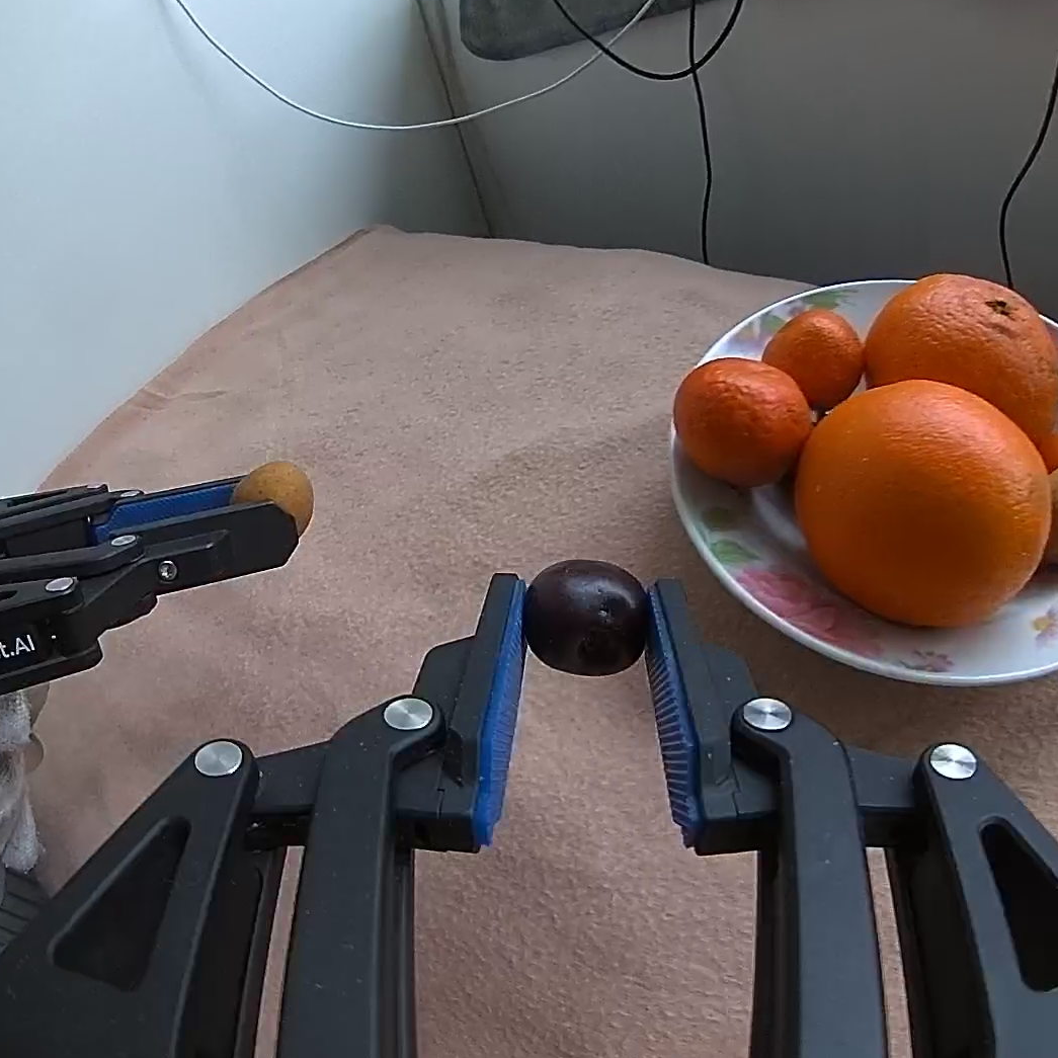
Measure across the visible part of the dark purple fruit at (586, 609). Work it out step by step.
Physical size ≈ 2.3 cm
Endpoints: (586, 560), (586, 676)
Apparent size = 676 - 560 = 116 px
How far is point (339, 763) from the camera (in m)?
0.067
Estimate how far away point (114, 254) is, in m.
0.340
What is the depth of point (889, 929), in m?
0.101
